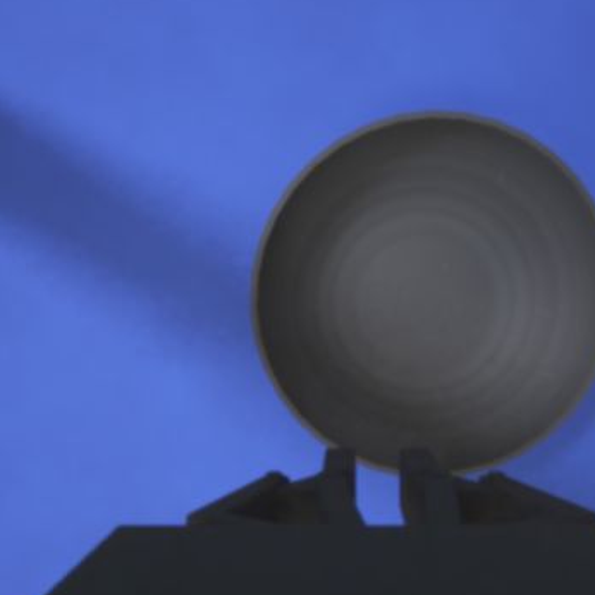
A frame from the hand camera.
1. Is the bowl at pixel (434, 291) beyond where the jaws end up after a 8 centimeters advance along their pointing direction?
yes
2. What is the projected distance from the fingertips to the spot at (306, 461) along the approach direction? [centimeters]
10.6 centimeters
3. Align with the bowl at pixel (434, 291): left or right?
right
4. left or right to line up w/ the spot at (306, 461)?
left
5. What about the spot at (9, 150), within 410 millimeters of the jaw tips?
yes
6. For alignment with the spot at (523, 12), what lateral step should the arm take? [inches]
right 3.0 inches
